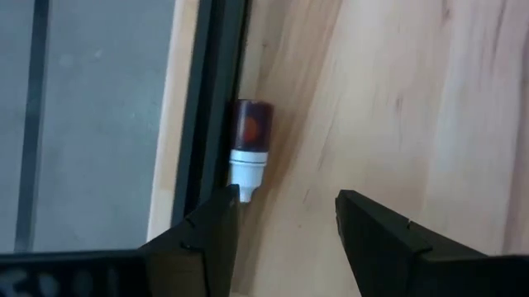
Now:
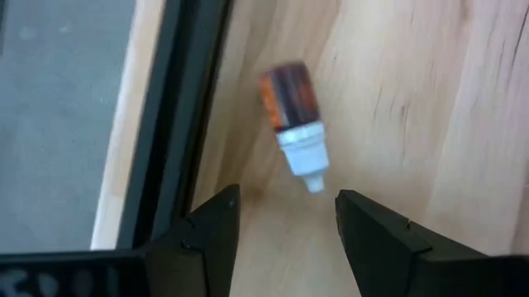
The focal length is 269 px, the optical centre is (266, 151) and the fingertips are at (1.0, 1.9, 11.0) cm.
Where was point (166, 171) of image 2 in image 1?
[204, 168]
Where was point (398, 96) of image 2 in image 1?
[393, 90]
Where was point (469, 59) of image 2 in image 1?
[454, 52]
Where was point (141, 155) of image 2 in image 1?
[185, 155]
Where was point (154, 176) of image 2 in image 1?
[196, 172]
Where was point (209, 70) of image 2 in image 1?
[232, 85]
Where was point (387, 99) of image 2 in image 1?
[383, 94]
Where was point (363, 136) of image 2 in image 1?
[364, 128]
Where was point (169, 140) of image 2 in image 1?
[206, 143]
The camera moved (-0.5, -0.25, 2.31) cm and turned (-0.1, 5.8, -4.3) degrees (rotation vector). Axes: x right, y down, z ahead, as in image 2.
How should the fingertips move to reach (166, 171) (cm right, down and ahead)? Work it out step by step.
In image 1: (204, 168)
Lens distortion: small, but there's too little parallax to triangulate reliably
Estimated depth ≈ 9.9 cm
Right of the camera = (x − centre x) × depth ÷ focal length = (166 − 266) × 9.9 ÷ 269 = -3.7 cm
Down from the camera = (y − centre y) × depth ÷ focal length = (171 − 151) × 9.9 ÷ 269 = 0.7 cm
From the fingertips = (right, down, depth) − fingertips = (-3.7, 0.7, 9.9) − (1.0, 1.9, 11.0) = (-4.7, -1.2, -1.1) cm
Is that point where the fingertips would close? maybe
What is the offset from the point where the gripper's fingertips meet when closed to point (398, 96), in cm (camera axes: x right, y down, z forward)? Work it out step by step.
In image 1: (393, 90)
Lens distortion: small
With the camera's turn undone = (393, 90) rotated by (0.1, -5.8, 4.3) degrees = (365, 100)
Shift in x = 365 − 398 = -33 px
Pixels from centre = 365 − 266 = 99 px
Depth = (focal length × move right − pixels from centre × move ahead) ÷ shift = (269 × (-0.5) − 99 × 2.31) ÷ (-33) = (-134.5 − 228.69) ÷ (-33) = -363.19 ÷ (-33) = 11.0 cm
Right of the camera = (x − centre x) × depth ÷ focal length = (398 − 266) × 11.0 ÷ 269 = 5.4 cm
Down from the camera = (y − centre y) × depth ÷ focal length = (96 − 151) × 11.0 ÷ 269 = -2.2 cm
From the fingertips = (right, down, depth) − fingertips = (5.4, -2.2, 11.0) − (1.0, 1.9, 11.0) = (4.4, -4.1, 0.0) cm
Is that point where the fingertips would close? no
